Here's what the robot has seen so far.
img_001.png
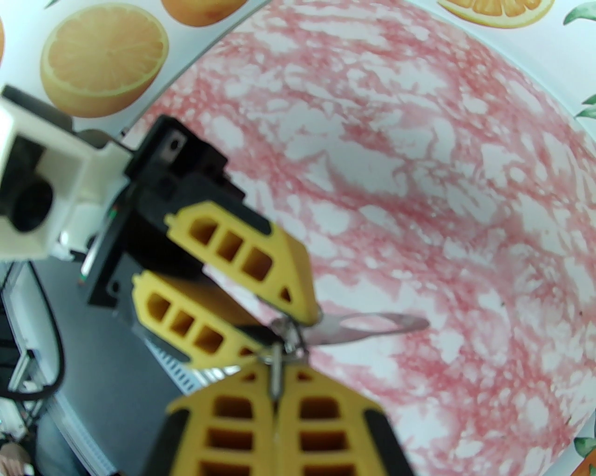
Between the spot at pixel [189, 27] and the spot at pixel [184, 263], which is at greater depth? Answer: The more distant is the spot at pixel [189, 27].
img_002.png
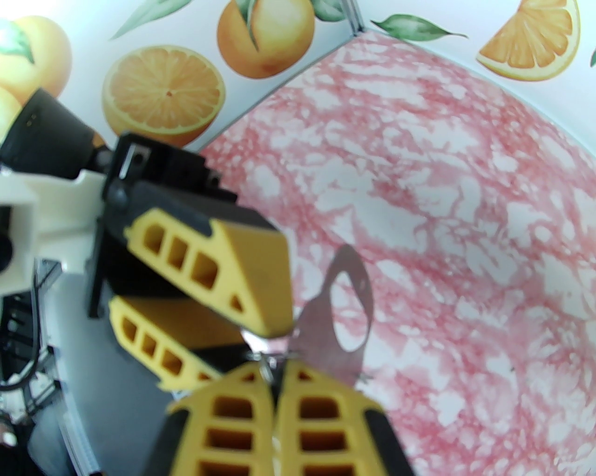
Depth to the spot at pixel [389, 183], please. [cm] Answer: 46.5cm, roughly.
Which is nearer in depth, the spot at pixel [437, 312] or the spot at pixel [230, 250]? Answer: the spot at pixel [230, 250]
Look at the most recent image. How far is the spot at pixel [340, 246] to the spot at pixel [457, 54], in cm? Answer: 52.1cm
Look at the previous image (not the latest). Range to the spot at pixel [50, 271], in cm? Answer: The spot at pixel [50, 271] sits about 56.7cm away.
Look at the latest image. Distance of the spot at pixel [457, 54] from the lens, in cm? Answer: Estimated at 52.2cm.
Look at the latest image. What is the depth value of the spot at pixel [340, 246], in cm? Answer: Roughly 45.1cm.
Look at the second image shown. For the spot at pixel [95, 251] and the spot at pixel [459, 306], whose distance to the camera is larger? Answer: That would be the spot at pixel [459, 306].
